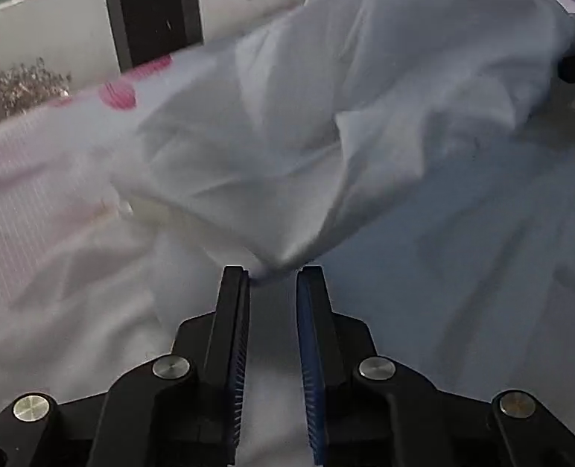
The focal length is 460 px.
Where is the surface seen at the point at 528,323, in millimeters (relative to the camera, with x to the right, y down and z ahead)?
(96, 39, 164)

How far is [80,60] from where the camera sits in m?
1.57

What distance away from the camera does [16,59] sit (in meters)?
1.39

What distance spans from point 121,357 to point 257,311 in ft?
0.18

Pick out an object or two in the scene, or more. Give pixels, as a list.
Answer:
- large pale blue-white garment (389, 89)

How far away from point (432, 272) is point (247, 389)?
88mm

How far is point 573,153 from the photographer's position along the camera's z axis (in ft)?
0.77

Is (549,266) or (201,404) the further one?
(549,266)

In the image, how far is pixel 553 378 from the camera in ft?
0.48

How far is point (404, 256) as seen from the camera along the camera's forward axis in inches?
7.56

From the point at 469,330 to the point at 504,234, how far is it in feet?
0.18

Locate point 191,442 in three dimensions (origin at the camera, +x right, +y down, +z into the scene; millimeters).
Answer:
(-16, 36, 72)

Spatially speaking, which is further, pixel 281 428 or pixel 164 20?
pixel 164 20

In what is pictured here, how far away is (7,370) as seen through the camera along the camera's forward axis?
154mm

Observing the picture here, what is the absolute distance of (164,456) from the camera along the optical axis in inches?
2.74

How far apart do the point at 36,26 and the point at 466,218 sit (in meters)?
1.71

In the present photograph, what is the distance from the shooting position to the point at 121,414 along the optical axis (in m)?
0.07

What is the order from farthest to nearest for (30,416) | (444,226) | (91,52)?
(91,52) > (444,226) > (30,416)
